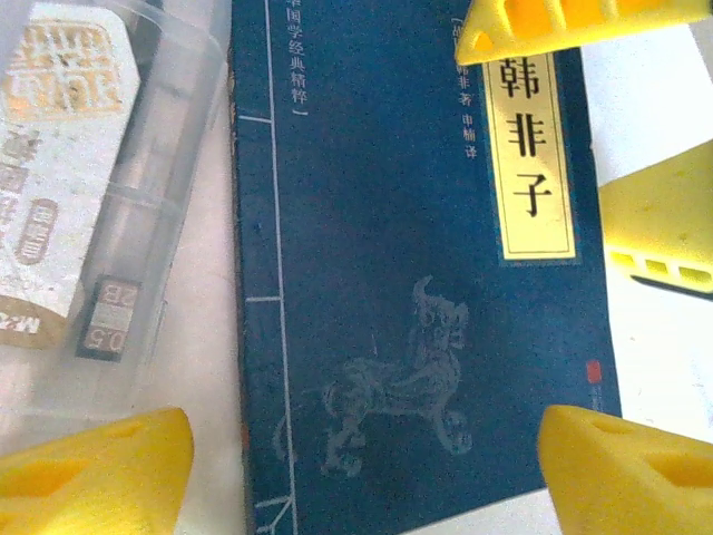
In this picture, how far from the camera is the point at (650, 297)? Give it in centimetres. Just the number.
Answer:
20.5
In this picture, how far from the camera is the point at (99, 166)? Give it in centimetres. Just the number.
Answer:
10.5
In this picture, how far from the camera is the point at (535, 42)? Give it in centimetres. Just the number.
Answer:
10.1
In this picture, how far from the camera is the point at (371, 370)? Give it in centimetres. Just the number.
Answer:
12.0
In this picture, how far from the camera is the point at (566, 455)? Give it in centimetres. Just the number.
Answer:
8.3
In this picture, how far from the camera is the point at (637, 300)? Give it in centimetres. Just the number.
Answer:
19.9
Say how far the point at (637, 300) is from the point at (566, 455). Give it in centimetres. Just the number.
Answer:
14.8
